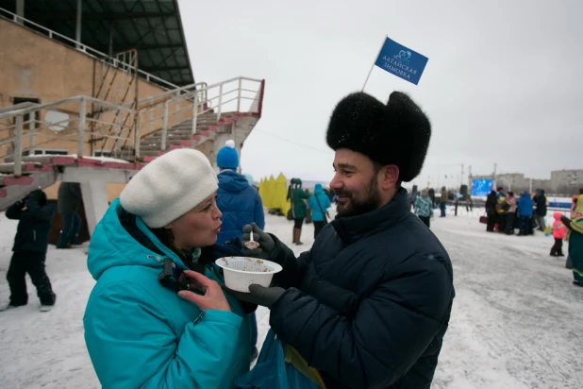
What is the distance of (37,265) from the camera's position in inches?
164

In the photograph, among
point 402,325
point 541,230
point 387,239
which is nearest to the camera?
point 402,325

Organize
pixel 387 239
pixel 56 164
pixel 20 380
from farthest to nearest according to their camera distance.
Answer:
1. pixel 56 164
2. pixel 20 380
3. pixel 387 239

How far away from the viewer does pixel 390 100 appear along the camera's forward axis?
1371 millimetres

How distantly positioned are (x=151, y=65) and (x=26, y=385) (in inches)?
828

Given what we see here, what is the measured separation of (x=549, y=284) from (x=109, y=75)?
1492 centimetres

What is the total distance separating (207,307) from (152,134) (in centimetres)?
1201

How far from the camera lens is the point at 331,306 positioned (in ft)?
3.98

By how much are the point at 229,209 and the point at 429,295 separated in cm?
270

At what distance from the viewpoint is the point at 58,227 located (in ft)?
24.6

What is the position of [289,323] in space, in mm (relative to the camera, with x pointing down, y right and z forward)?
(442, -8, 1100)

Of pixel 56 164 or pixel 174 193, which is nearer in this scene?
pixel 174 193

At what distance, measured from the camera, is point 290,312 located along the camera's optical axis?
1.12 meters

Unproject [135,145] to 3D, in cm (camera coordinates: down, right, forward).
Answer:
(-113, -362, 743)

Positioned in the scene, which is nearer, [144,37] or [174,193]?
[174,193]

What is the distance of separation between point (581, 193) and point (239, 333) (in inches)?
351

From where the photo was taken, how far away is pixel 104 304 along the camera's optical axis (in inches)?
41.9

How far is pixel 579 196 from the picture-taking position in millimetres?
6359

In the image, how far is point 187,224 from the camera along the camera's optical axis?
4.51 feet

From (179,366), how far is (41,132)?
12172mm

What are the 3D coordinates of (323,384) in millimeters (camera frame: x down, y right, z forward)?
(726, 121, 1224)

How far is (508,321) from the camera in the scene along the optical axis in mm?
4336

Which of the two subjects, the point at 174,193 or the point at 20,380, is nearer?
the point at 174,193
